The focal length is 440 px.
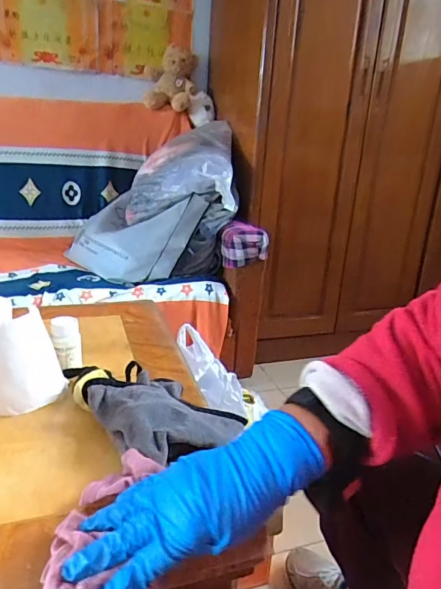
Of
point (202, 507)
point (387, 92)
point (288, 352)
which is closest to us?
point (202, 507)

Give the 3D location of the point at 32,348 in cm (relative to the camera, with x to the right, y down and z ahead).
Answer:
(-23.1, 6.6, 54.6)

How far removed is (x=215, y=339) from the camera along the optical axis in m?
1.400

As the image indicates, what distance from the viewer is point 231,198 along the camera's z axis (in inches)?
51.71

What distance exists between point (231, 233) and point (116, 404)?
2.927 ft

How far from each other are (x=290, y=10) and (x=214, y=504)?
4.217 feet

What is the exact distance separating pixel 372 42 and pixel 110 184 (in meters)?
0.989

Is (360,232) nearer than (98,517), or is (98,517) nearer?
(98,517)

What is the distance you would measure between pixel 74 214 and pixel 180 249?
0.492 metres

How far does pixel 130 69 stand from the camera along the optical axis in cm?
173.9

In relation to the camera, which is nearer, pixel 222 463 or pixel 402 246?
pixel 222 463

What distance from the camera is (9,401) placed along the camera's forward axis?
0.535 m

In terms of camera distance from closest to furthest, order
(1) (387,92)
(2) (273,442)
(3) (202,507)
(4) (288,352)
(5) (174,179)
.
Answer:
(3) (202,507) < (2) (273,442) < (5) (174,179) < (1) (387,92) < (4) (288,352)

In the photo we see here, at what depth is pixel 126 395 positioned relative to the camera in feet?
1.725

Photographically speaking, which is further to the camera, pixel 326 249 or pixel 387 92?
pixel 326 249

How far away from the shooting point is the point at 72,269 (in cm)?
138.8

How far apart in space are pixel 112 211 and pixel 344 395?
126.6 centimetres

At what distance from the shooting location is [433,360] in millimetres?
387

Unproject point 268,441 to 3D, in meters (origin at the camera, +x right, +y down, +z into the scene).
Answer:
(0.041, 0.123, 0.374)

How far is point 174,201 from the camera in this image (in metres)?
1.346

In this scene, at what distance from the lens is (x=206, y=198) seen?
52.90 inches

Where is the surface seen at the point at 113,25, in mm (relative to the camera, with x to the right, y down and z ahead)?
(-398, -1005, 1661)

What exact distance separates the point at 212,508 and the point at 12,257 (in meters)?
1.387
